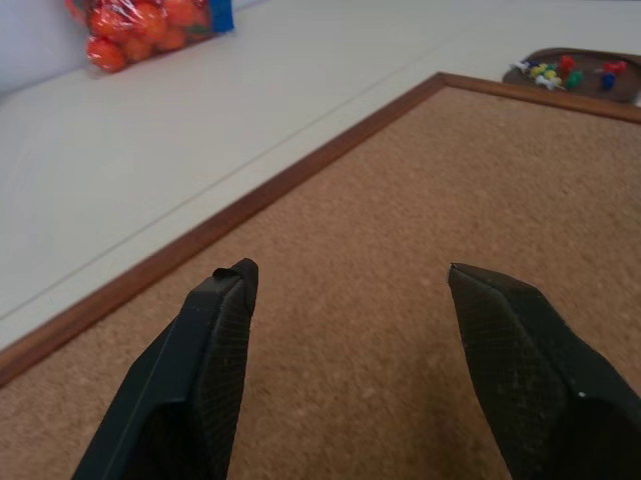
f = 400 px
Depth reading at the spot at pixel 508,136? 9.3 inches
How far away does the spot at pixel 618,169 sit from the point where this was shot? 7.9 inches
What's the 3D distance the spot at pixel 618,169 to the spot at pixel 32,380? 11.2 inches
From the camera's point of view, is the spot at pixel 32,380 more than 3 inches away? yep
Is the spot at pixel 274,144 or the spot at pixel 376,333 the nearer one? the spot at pixel 376,333
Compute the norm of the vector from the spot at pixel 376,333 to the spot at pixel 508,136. 6.4 inches
